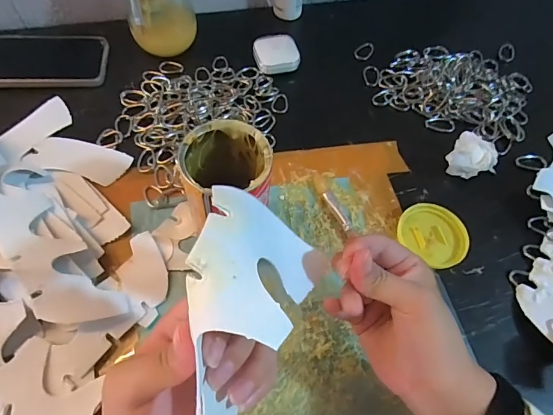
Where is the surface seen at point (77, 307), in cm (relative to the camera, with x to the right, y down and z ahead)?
(-15.3, 7.7, 30.4)

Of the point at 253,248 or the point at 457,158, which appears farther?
the point at 457,158

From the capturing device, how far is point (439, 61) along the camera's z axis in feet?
1.573

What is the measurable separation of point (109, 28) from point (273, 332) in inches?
19.23

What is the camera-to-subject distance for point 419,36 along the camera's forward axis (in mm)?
551

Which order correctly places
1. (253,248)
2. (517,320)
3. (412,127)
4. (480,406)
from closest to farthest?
(253,248), (480,406), (517,320), (412,127)

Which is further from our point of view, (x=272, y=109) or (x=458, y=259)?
(x=272, y=109)

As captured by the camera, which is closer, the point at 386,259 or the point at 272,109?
the point at 386,259

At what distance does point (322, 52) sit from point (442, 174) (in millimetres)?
226

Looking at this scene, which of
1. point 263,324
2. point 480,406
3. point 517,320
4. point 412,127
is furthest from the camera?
point 412,127

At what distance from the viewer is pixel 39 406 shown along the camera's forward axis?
0.289 m

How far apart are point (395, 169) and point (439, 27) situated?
0.904ft

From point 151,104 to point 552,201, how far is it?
0.423 metres

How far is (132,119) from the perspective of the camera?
1.408 feet

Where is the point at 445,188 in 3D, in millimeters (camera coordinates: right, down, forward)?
(178, -20, 415)

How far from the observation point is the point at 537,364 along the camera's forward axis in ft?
1.096

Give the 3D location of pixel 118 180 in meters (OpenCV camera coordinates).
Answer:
(-0.159, -0.027, 0.396)

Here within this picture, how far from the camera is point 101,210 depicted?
0.371m

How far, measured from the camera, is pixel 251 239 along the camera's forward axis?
204 mm

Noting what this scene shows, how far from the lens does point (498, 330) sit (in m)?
0.343

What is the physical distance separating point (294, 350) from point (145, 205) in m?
0.196

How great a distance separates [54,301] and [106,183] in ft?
0.437

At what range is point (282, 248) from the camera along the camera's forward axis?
0.775ft
